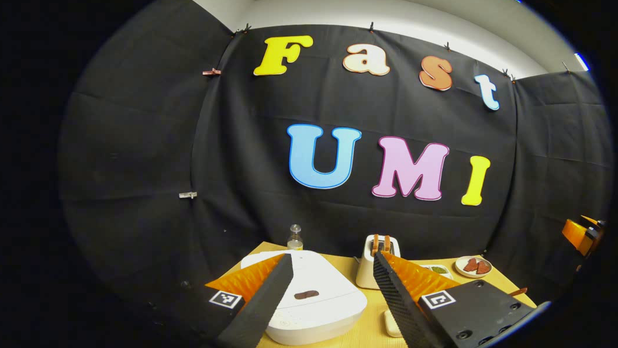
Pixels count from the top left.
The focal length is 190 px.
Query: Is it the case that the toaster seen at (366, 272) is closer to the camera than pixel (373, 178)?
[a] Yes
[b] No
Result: [a]
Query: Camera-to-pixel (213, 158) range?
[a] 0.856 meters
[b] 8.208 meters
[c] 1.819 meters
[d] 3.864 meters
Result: [a]
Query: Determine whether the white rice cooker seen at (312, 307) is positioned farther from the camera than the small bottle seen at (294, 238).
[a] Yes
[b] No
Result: [b]
